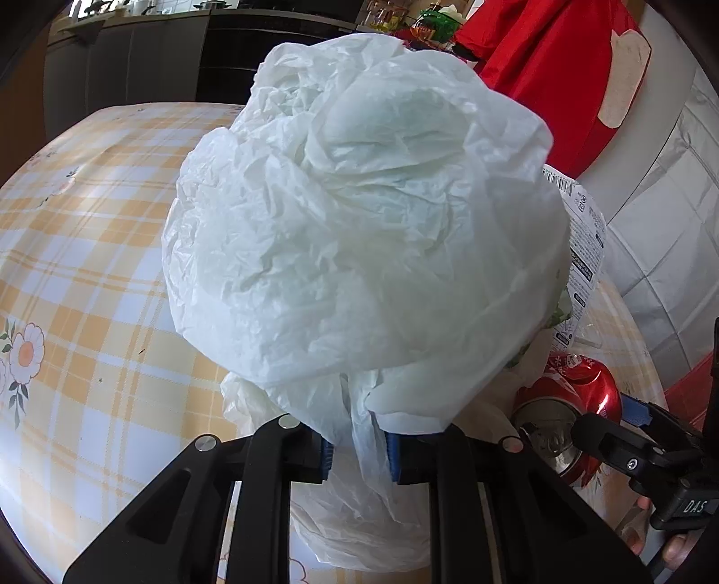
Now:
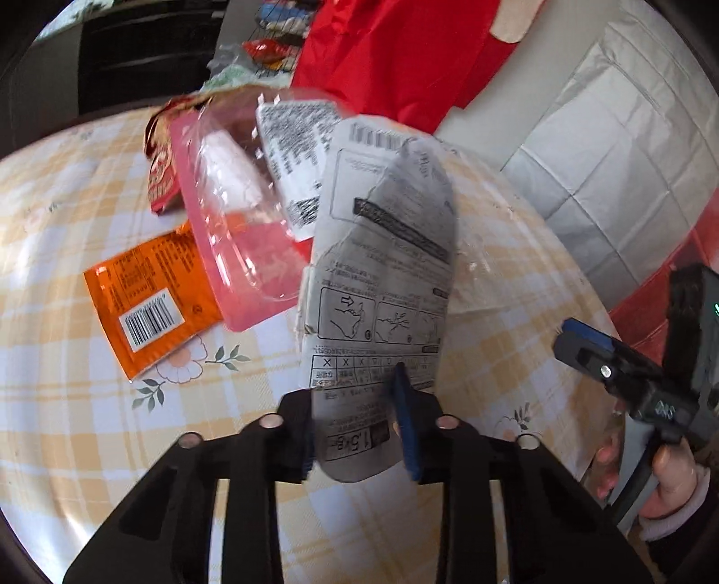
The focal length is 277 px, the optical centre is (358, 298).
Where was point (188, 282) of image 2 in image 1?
hidden
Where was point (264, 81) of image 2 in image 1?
hidden
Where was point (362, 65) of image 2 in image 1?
hidden
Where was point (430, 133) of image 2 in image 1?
hidden
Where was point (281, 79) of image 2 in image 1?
hidden
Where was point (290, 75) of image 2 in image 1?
hidden
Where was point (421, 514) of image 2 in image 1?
hidden
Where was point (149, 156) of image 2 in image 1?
hidden
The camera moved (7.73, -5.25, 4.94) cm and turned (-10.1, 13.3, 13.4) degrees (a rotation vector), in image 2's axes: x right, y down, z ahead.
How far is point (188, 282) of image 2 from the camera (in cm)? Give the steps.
Same point in image 1: hidden, so can't triangulate
Estimated depth ≈ 14.0 cm
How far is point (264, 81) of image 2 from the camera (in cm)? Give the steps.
Same point in image 1: hidden, so can't triangulate
Estimated depth ≈ 70.9 cm
